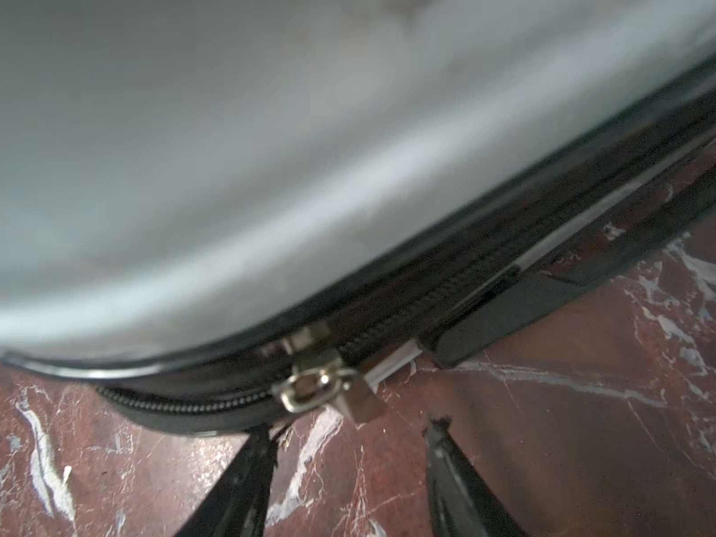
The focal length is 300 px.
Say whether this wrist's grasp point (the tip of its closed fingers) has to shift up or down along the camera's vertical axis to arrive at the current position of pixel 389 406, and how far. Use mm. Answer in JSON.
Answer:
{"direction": "down", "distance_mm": 26}

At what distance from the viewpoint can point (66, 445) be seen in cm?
20.5

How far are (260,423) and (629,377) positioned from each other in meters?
0.19

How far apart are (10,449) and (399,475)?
282 millimetres

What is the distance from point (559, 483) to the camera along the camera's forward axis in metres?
0.16

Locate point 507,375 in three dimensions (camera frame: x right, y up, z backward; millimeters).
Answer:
(85, -57, -177)

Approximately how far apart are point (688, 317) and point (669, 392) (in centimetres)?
4.1

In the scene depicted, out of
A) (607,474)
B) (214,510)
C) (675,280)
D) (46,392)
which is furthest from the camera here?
(46,392)

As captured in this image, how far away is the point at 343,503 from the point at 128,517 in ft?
0.45

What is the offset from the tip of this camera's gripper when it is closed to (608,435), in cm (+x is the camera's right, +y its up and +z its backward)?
(13.1, -3.0, -6.5)

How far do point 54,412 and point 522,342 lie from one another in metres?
0.33

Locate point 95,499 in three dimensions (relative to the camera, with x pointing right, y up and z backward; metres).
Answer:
(-0.170, -0.140, -0.189)

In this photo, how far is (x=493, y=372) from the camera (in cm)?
17.8

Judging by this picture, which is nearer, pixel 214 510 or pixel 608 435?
pixel 214 510

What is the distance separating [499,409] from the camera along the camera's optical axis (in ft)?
0.56

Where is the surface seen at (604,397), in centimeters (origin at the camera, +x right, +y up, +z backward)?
(13.1, -6.4, -16.6)

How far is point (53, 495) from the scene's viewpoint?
0.19m

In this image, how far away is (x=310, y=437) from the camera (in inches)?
7.15

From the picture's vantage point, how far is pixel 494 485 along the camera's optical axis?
0.16 meters

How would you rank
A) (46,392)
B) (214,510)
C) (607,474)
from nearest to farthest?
(214,510)
(607,474)
(46,392)

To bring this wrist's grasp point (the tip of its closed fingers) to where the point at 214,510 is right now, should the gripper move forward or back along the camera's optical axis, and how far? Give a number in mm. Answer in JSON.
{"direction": "back", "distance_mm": 34}

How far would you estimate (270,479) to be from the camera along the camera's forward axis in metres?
0.09

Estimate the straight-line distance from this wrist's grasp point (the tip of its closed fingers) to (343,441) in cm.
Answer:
9.4

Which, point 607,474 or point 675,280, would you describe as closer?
point 607,474

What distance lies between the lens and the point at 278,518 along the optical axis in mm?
169

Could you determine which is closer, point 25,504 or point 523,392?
point 523,392

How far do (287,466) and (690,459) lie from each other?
204mm
